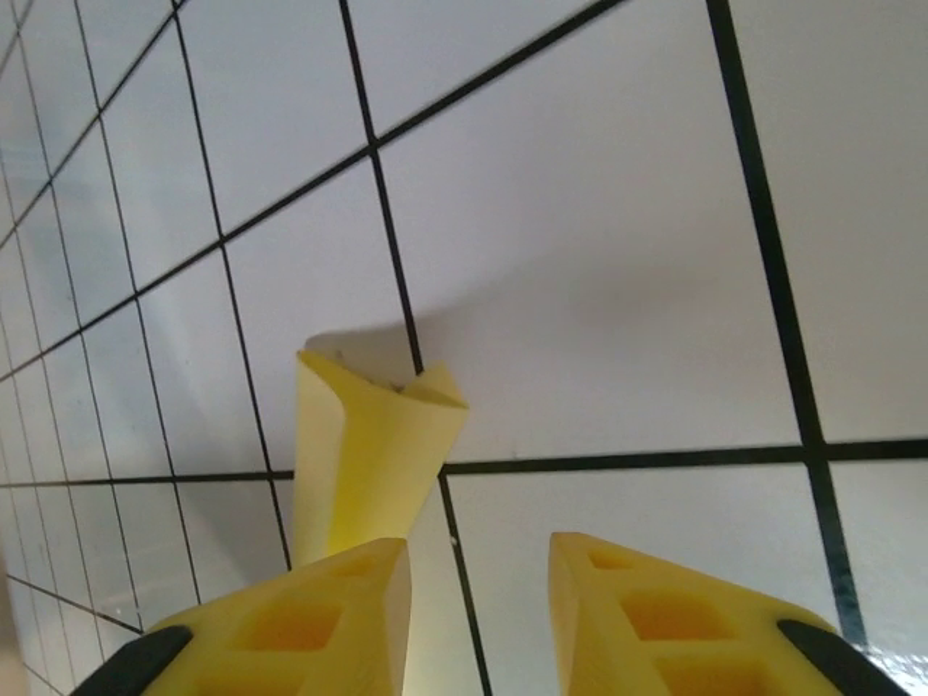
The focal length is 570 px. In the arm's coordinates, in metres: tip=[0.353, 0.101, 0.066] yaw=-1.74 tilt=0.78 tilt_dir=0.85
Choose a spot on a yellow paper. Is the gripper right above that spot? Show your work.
Yellow paper: pixel (374, 442)
Where the gripper would land: (625, 482)
Gap right in the image ≈ -0.070 m
Gap up in the image ≈ 0.002 m
Image right, in the arm's axes = (cos(yaw), sin(yaw)) = (cos(-1.74), sin(-1.74)) = (-0.168, -0.986)
Image up, in the arm's axes = (-sin(yaw), cos(yaw)) = (0.986, -0.168)
Move = gap right * image right + gap up * image up = -0.070 * (-0.168, -0.986) + 0.002 * (0.986, -0.168) = (0.014, 0.069) m
New position = tip + move = (0.353, 0.101) + (0.014, 0.069) = (0.367, 0.170) m
Length of the move = sqrt(0.014^2 + 0.069^2) = 0.070 m
Lined up (within 0.02 m)? 0.070 >= 0.02, so no
